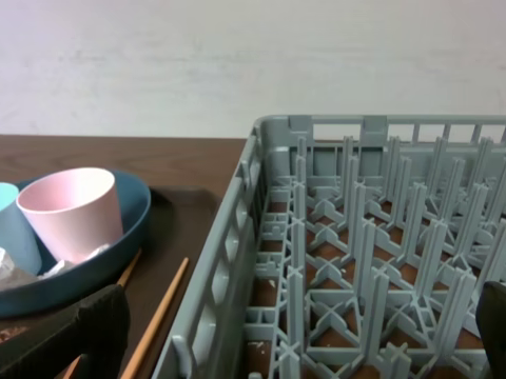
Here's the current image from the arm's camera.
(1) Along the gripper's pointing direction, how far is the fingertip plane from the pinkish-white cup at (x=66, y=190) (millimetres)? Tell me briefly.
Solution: About 216 mm, forward only.
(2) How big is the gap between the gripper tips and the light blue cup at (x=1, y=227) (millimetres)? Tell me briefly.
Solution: Around 305 mm, I'd say.
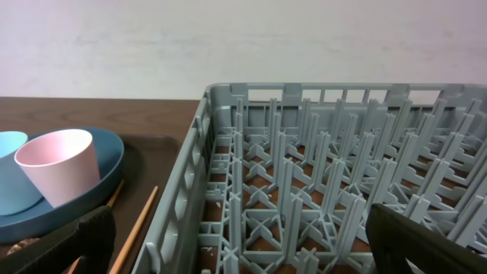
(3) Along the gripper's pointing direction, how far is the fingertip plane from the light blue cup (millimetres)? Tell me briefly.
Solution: About 163 mm, forward only.
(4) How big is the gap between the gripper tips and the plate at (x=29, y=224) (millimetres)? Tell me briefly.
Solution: Around 271 mm, I'd say.
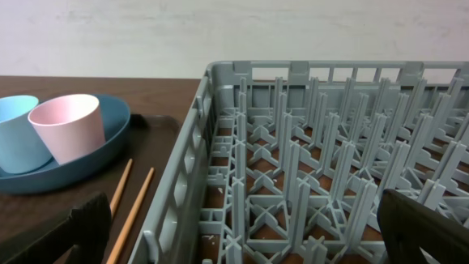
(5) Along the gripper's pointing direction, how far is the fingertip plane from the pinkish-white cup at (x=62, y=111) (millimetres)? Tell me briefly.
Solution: About 237 mm, forward only.
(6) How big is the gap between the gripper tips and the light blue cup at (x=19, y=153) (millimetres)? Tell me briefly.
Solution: Around 356 mm, I'd say.
